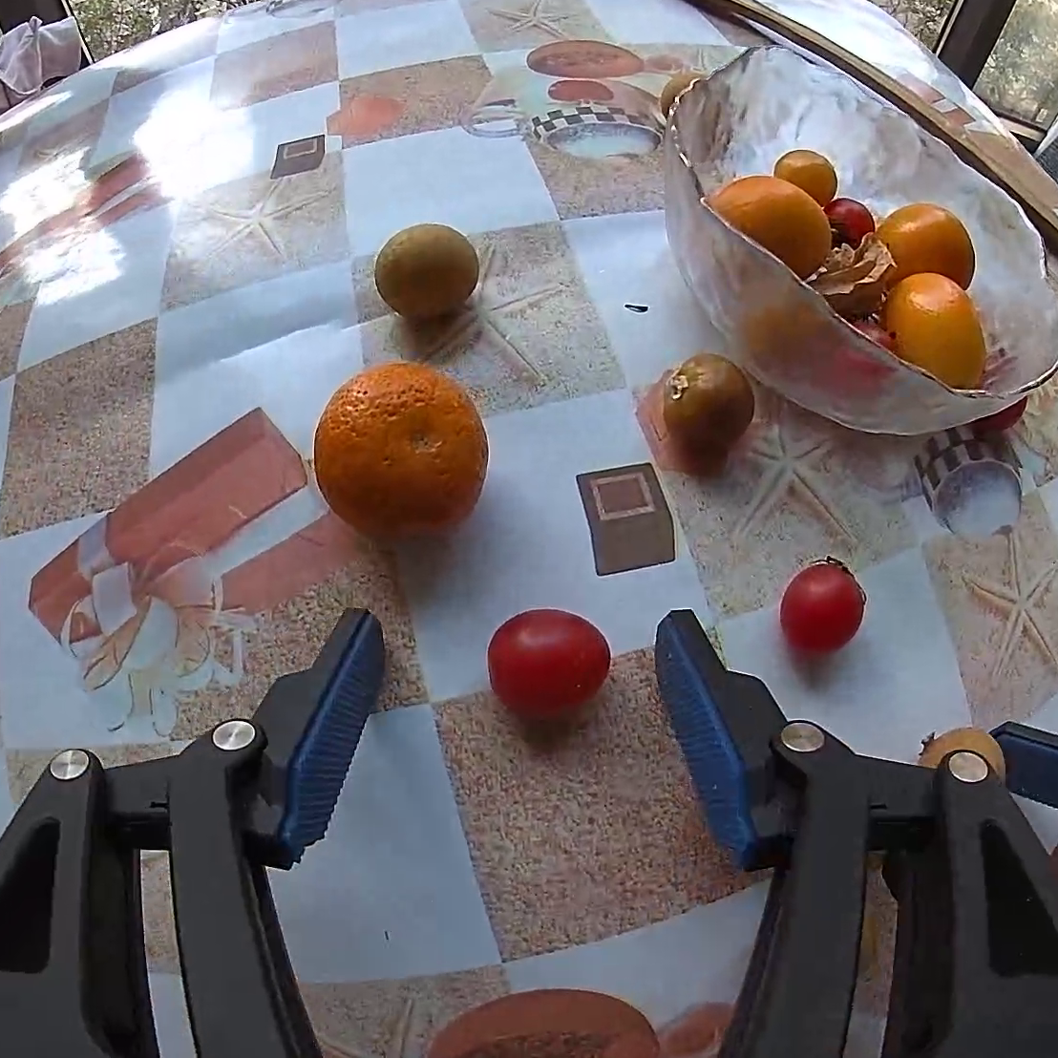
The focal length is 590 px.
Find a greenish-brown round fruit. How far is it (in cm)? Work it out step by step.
Position in the image: (427, 270)
Edges: (374, 282), (479, 262)
Apparent size = √((479 − 374)² + (282 − 262)²) = 107 px
Actual size ≈ 2.8 cm
Distance from the camera = focal length × actual size ÷ apparent size = 590 × 2.8 ÷ 107 = 15.4 cm
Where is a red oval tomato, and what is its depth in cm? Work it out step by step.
Position in the image: (548, 663)
Edges: (502, 704), (590, 622)
Apparent size = √((590 − 502)² + (704 − 622)²) = 120 px
Actual size ≈ 2.3 cm
Distance from the camera = focal length × actual size ÷ apparent size = 590 × 2.3 ÷ 120 = 11.3 cm
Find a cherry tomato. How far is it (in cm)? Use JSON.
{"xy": [822, 606], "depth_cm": 11.2}
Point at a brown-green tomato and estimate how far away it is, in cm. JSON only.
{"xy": [708, 405], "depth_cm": 12.9}
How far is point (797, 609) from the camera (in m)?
0.115
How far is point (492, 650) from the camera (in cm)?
10.9
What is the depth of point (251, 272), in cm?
16.5
